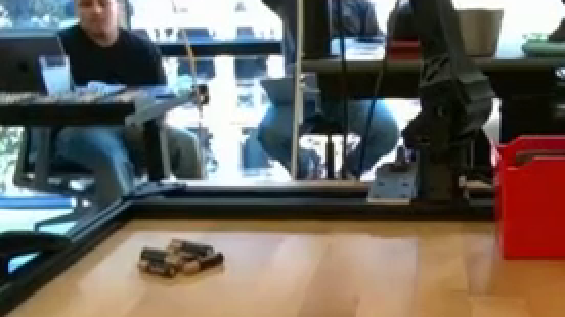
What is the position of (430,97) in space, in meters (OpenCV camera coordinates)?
(0.161, -0.066, 0.715)

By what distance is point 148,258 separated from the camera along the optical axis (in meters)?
0.655

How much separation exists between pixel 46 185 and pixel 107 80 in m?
0.798

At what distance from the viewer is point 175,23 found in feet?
11.613

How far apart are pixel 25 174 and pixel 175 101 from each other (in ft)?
3.860

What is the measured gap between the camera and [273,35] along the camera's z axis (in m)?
3.470

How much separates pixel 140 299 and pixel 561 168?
1.263ft

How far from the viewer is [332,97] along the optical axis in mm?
1107

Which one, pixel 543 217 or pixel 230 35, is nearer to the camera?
pixel 543 217

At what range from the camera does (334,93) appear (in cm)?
110.2

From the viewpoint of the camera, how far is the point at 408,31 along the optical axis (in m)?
1.105

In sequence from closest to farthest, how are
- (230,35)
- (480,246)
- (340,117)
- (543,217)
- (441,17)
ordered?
(543,217)
(480,246)
(441,17)
(340,117)
(230,35)

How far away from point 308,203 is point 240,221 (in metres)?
0.079

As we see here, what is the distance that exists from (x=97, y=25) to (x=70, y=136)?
2.230 feet

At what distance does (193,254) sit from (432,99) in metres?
0.299

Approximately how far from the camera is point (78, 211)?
3273mm

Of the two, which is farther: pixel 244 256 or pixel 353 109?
pixel 353 109

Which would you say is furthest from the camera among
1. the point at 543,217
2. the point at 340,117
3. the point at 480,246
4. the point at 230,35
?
the point at 230,35

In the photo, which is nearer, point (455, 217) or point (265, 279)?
point (265, 279)

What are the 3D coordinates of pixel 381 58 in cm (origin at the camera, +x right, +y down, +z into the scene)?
(16.3, -16.1, 108.9)

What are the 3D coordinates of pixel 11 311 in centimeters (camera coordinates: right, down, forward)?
(-22.0, 12.8, 57.5)

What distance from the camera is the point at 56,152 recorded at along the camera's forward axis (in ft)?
10.208

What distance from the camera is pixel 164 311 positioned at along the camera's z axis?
0.551 meters
